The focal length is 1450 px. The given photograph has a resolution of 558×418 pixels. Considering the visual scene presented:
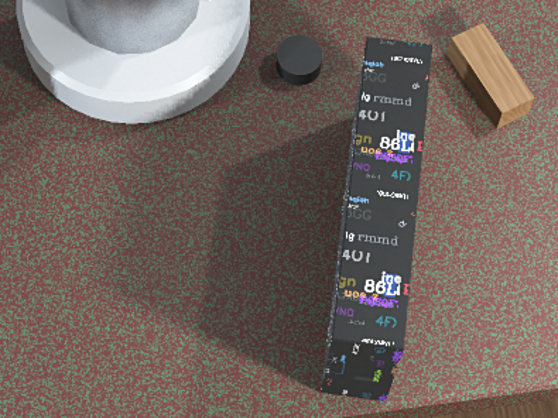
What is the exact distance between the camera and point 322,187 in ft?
2.738

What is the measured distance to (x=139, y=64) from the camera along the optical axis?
823 mm

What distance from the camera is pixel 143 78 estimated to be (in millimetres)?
820

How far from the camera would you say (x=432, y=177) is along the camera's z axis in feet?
2.753

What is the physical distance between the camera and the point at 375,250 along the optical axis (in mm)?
720

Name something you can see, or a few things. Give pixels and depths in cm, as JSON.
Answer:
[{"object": "block", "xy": [490, 75], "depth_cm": 84.3}]

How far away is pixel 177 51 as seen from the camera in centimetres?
82.7

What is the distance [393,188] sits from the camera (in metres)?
0.733

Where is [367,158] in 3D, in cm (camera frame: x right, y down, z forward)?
(4.5, -2.6, 73.9)

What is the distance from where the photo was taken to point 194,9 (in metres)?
0.825
